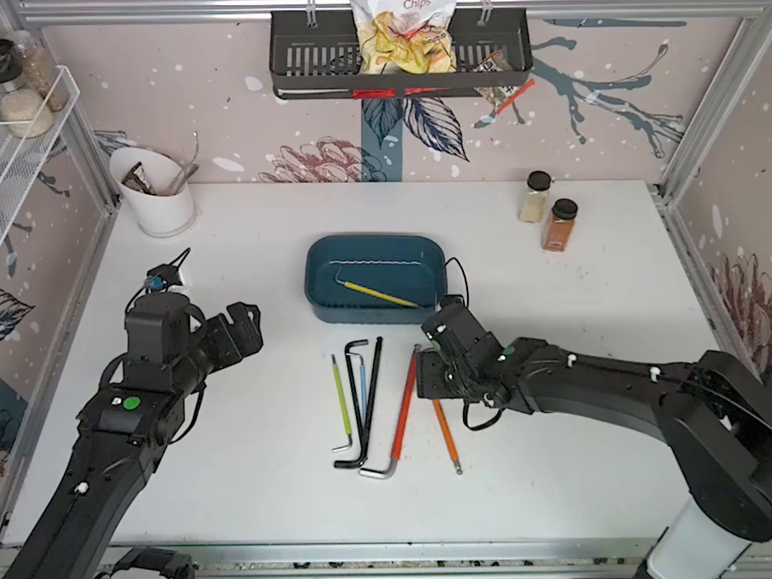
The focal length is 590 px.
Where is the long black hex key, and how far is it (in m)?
(379, 342), 1.003 m
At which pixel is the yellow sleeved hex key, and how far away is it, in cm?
(336, 271), 109.2 cm
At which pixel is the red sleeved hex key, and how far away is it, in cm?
(401, 422), 91.3 cm
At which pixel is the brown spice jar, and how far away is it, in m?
(557, 238), 1.101 m
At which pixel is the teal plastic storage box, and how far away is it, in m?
(346, 276), 1.098 m
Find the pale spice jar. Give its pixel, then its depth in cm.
(533, 208), 115.9 cm
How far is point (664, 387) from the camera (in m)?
0.52
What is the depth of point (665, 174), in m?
1.25
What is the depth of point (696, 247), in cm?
119.6
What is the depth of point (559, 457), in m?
0.87
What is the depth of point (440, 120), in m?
1.18
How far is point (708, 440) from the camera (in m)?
0.47
